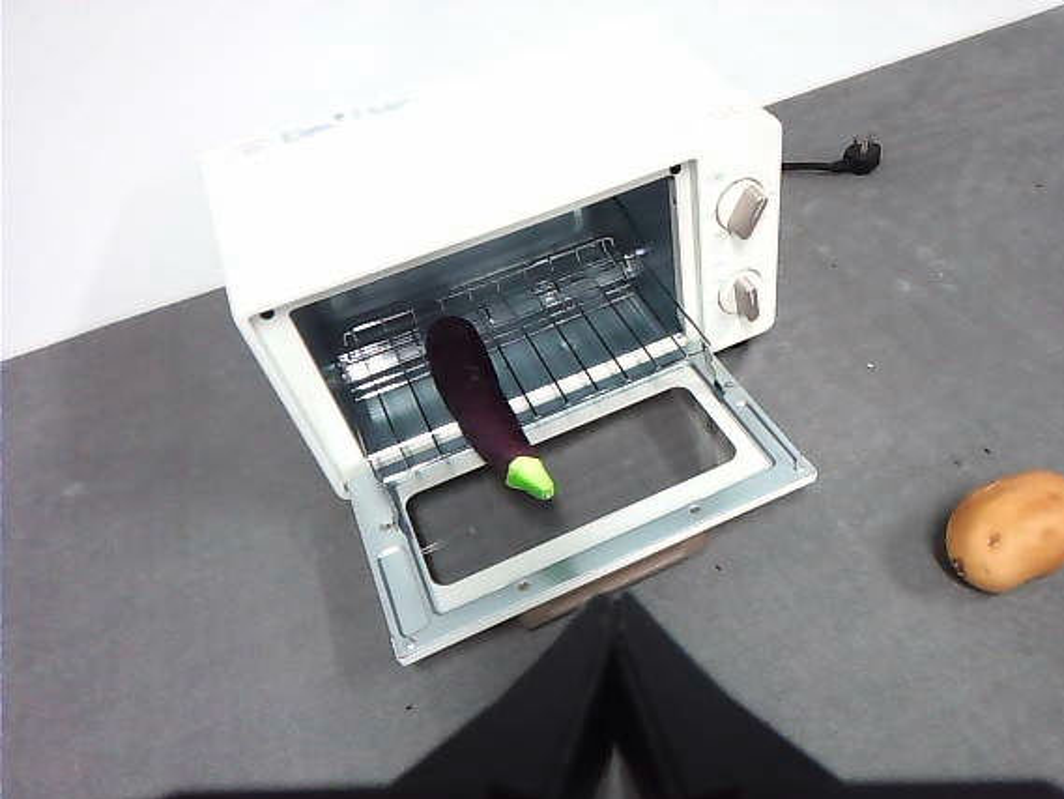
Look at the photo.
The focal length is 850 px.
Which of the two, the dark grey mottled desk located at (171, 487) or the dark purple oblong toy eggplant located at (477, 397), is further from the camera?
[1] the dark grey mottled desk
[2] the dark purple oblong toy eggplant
1
